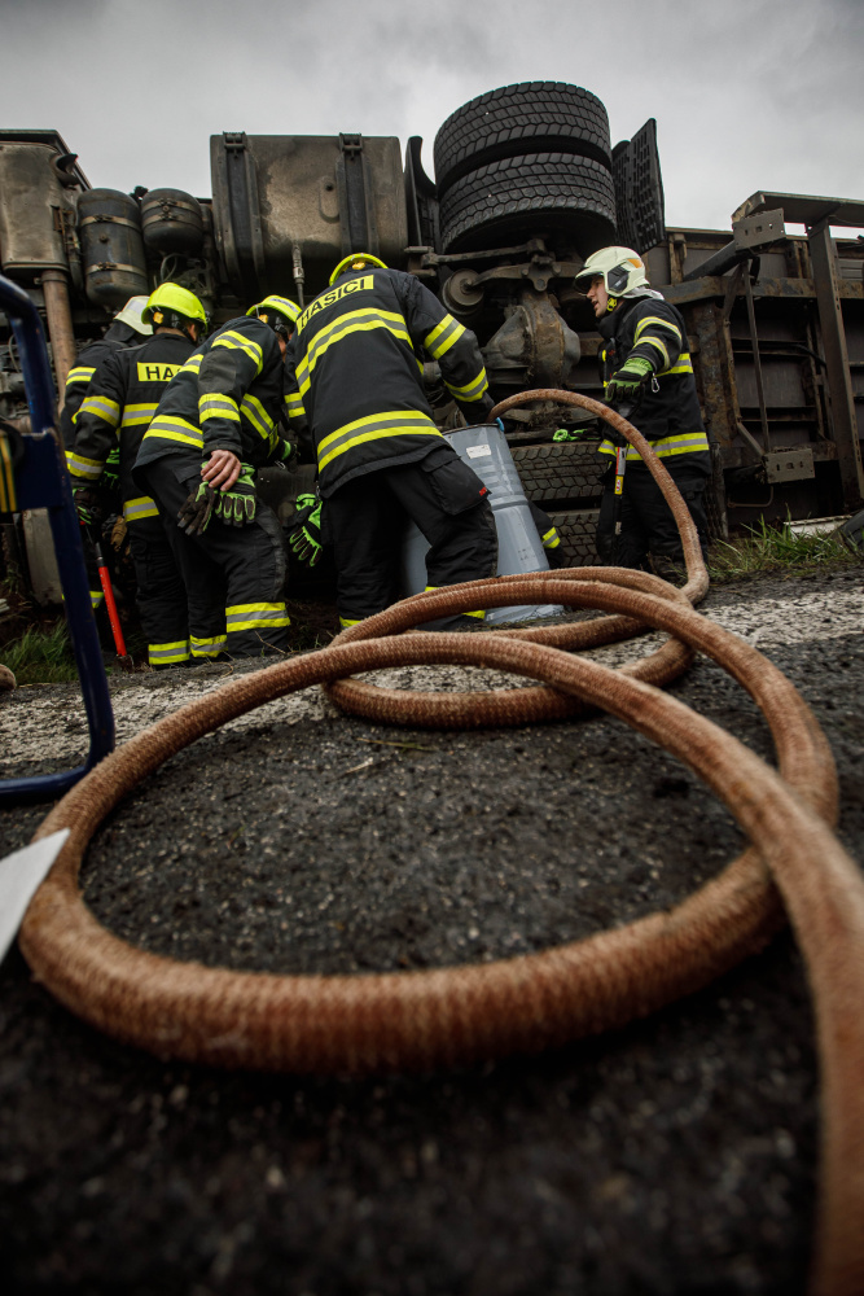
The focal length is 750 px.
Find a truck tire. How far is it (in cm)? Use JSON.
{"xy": [521, 128], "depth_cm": 386.6}
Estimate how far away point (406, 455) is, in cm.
272.4
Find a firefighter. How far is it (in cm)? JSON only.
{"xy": [128, 423], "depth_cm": 344.4}
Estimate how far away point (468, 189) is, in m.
4.042
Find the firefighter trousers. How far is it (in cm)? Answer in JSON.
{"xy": [226, 574], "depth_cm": 316.4}
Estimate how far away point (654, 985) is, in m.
1.032
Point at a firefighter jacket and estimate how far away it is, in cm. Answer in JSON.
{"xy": [376, 373], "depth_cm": 279.5}
